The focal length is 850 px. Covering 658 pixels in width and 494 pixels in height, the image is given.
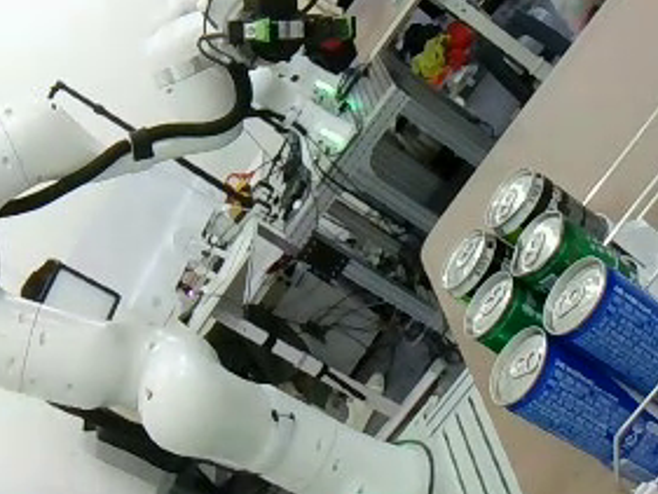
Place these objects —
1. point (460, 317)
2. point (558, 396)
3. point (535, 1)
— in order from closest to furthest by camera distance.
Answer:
1. point (558, 396)
2. point (460, 317)
3. point (535, 1)

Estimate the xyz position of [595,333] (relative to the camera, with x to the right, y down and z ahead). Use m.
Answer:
(0.147, 0.048, 0.452)

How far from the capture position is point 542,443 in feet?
2.189

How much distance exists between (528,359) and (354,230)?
2539mm

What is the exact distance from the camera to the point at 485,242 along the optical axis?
1.999 ft

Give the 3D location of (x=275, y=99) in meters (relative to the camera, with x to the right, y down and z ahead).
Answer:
(-0.187, -0.491, 2.825)

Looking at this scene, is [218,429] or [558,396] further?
[218,429]

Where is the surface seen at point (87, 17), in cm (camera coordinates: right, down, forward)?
(-122.3, -113.2, 404.4)

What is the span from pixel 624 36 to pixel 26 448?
3.261 meters

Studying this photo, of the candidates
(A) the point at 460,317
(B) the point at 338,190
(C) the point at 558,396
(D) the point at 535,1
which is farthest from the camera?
(D) the point at 535,1

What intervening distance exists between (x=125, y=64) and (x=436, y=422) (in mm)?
3433

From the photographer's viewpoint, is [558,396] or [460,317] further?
[460,317]

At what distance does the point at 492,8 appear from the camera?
3430 mm

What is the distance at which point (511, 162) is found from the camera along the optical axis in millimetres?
1044

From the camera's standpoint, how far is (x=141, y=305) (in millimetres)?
2629

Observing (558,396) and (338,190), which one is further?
(338,190)

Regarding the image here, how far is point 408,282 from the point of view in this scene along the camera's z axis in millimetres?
3016

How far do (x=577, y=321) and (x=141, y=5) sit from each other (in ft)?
13.030

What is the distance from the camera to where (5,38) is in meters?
4.013

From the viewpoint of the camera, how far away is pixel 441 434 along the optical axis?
1.113 m

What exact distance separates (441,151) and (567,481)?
2580 millimetres

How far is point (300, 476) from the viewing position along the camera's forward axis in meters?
1.023

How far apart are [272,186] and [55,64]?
179.2 centimetres
